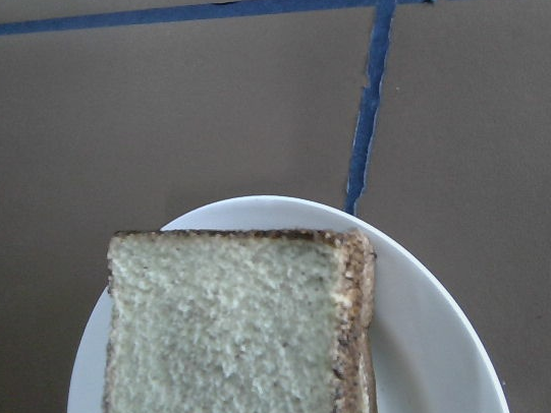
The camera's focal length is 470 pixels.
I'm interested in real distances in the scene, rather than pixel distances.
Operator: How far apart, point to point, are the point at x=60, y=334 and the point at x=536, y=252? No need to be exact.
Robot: 26 centimeters
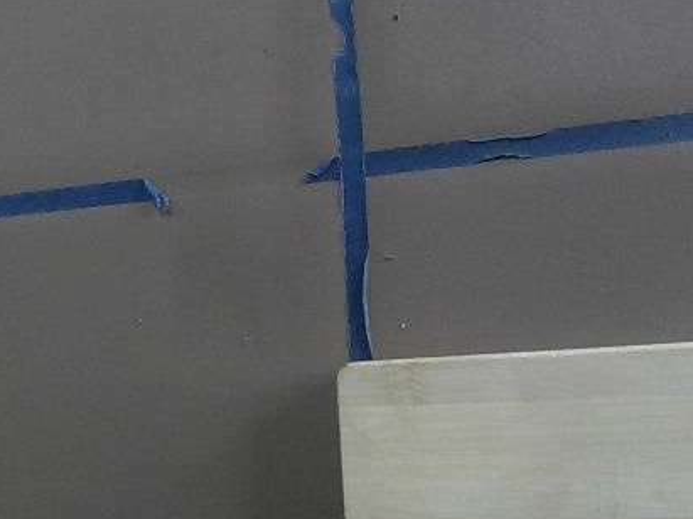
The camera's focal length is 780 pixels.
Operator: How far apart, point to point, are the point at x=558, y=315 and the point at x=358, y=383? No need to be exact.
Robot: 8 centimeters
